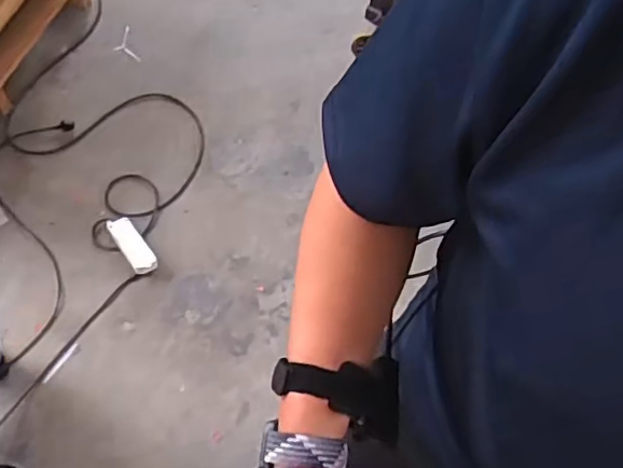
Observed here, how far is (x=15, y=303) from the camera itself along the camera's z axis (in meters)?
1.621

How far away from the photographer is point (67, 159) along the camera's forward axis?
1.860 meters

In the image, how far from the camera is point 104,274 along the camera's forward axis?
66.29 inches

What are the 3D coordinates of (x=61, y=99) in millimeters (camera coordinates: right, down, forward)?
(-786, -422, 2001)

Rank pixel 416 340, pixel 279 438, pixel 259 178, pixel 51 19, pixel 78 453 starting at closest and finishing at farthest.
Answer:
pixel 279 438, pixel 416 340, pixel 78 453, pixel 259 178, pixel 51 19

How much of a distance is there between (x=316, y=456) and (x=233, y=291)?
126.0 cm

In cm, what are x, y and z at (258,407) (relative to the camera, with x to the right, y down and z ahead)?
(-12.5, 40.6, 149.1)

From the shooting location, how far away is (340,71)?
2128 mm

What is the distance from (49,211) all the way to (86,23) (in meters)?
0.843

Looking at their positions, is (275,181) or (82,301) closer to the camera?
(82,301)

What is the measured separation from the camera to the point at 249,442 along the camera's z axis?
1453mm

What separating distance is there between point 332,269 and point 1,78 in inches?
71.50

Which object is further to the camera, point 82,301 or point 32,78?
point 32,78

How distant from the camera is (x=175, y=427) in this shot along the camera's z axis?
1520 mm

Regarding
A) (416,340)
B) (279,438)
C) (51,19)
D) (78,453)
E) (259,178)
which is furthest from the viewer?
(51,19)

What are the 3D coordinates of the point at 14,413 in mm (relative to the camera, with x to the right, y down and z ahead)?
(-697, 421, 1492)

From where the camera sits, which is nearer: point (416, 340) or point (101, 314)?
point (416, 340)

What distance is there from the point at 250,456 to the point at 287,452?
1.054m

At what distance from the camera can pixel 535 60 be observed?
243 mm

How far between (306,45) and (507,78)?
1.937m

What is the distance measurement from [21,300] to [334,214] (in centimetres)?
139.5

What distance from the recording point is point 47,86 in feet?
6.684

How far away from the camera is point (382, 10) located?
6.257ft
